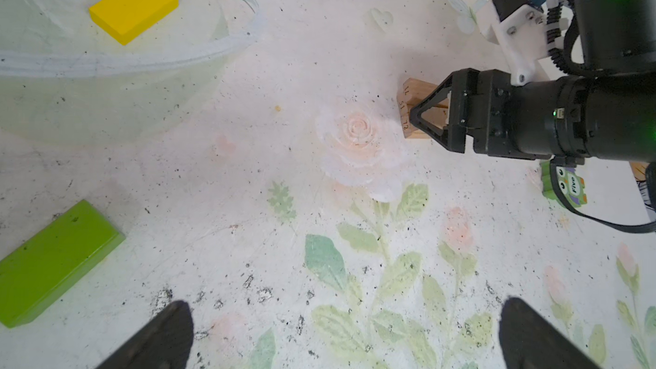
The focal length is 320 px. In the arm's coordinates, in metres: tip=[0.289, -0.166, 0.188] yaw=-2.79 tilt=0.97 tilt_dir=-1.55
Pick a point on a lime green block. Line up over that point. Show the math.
Lime green block: at (38, 271)
Going straight down, the gripper lands at: (243, 306)
Error right in the picture: about -0.117 m
Error up in the picture: about 0.018 m
Picture right, in the arm's axes = (cos(yaw), sin(yaw)) = (cos(-2.79), sin(-2.79)) = (-0.939, -0.344)
Picture up, in the arm's axes = (-sin(yaw), cos(yaw)) = (0.344, -0.939)
Move = error right * picture right + error up * picture up = -0.117 * (-0.939, -0.344) + 0.018 * (0.344, -0.939) = (0.116, 0.023) m
New position = tip + move = (0.289, -0.166) + (0.116, 0.023) = (0.405, -0.143) m
Distance to move = sqrt(0.116^2 + 0.023^2) = 0.118 m
Lined up before moving (within 0.02 m)? 0.118 >= 0.02, so no
